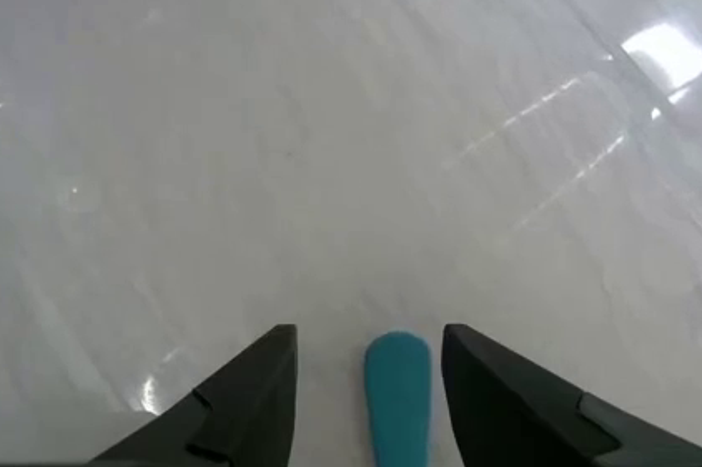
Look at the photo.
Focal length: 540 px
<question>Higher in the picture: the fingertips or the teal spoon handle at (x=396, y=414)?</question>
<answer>The fingertips.</answer>
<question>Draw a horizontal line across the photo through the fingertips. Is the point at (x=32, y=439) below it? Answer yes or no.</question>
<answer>Yes.</answer>
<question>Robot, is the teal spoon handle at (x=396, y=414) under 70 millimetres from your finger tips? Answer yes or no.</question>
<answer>Yes.</answer>
